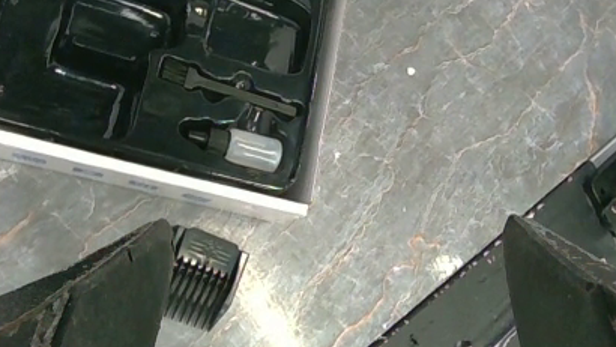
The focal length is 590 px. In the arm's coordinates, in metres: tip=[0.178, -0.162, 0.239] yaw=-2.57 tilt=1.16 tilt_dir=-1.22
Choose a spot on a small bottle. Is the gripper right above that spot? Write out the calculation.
Small bottle: pixel (247, 149)
Going straight down, the gripper lands at: (166, 263)
Error right in the picture: about 0.030 m
Error up in the picture: about 0.062 m
Picture right, in the arm's axes = (cos(yaw), sin(yaw)) = (cos(-2.57), sin(-2.57)) = (-0.841, -0.541)
Picture up, in the arm's axes = (-sin(yaw), cos(yaw)) = (0.541, -0.841)
Move = error right * picture right + error up * picture up = 0.030 * (-0.841, -0.541) + 0.062 * (0.541, -0.841) = (0.008, -0.068) m
New position = tip + move = (0.178, -0.162) + (0.008, -0.068) = (0.186, -0.230) m
Distance to move = sqrt(0.008^2 + (-0.068)^2) = 0.068 m
Lined up (within 0.02 m)? 0.068 >= 0.02, so no
